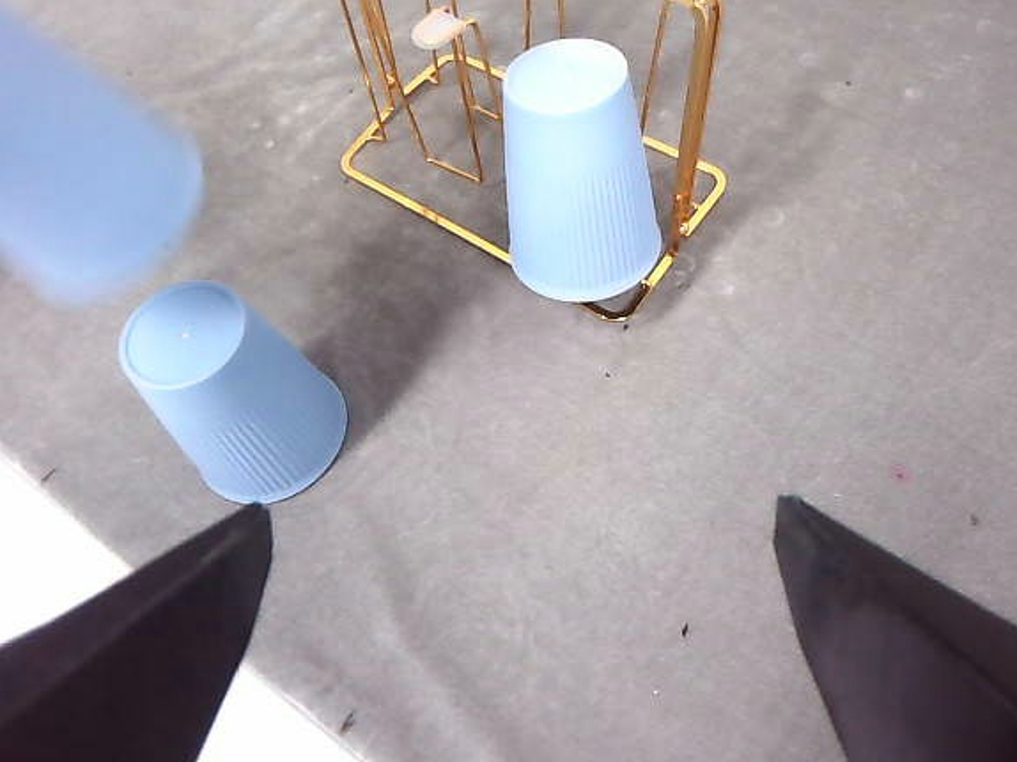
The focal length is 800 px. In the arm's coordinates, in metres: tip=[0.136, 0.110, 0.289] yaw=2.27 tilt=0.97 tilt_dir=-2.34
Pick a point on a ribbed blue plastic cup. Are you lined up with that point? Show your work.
Ribbed blue plastic cup: at (250, 412)
Spot straight below the gripper: (612, 751)
Gap right in the image ≈ -0.152 m
Gap up in the image ≈ 0.129 m
Image right, in the arm's axes = (cos(yaw), sin(yaw)) = (cos(2.27), sin(2.27)) = (-0.644, 0.765)
Image up, in the arm's axes = (-sin(yaw), cos(yaw)) = (-0.765, -0.644)
Move = gap right * image right + gap up * image up = -0.152 * (-0.644, 0.765) + 0.129 * (-0.765, -0.644) = (-0.001, -0.199) m
Goal = tip + move = (0.136, 0.110) + (-0.001, -0.199) = (0.135, -0.089) m
Distance to move = sqrt((-0.001)^2 + (-0.199)^2) = 0.199 m
Lined up (within 0.02 m)? 0.199 >= 0.02, so no
